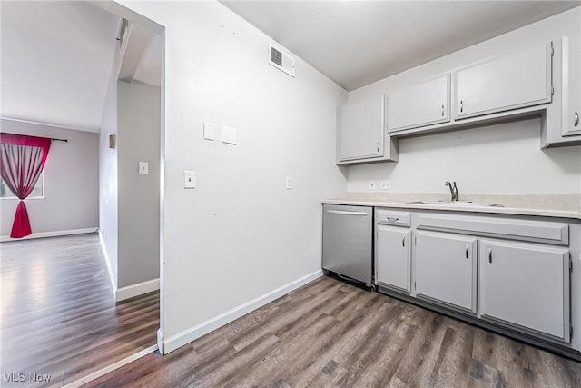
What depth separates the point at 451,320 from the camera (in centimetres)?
171

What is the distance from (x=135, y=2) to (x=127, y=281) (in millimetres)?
2247

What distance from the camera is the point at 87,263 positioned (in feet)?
10.3

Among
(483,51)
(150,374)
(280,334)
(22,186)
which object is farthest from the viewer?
(22,186)

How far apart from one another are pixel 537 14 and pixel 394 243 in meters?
2.13

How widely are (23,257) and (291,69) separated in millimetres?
4787

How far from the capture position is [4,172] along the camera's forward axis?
14.3ft

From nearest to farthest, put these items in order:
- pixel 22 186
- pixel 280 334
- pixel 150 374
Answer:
pixel 150 374, pixel 280 334, pixel 22 186

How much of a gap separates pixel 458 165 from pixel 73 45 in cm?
401

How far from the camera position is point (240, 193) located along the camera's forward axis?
5.81 ft

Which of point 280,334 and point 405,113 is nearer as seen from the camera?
point 280,334

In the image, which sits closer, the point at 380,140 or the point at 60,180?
the point at 380,140

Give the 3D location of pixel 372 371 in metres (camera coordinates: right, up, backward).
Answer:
(0.46, -0.99, -1.22)

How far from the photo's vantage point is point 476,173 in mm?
2057

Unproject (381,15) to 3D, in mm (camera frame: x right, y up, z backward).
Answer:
(723, 1410, -1729)

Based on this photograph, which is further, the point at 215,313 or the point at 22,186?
the point at 22,186

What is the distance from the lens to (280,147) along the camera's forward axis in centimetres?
210

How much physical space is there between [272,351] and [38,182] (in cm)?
650

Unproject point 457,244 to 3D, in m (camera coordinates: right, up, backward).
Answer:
(1.28, -0.39, -1.67)

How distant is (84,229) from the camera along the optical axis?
17.3ft

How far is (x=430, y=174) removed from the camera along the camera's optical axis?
7.63ft

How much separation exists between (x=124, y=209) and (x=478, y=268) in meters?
3.08

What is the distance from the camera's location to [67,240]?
4.52m
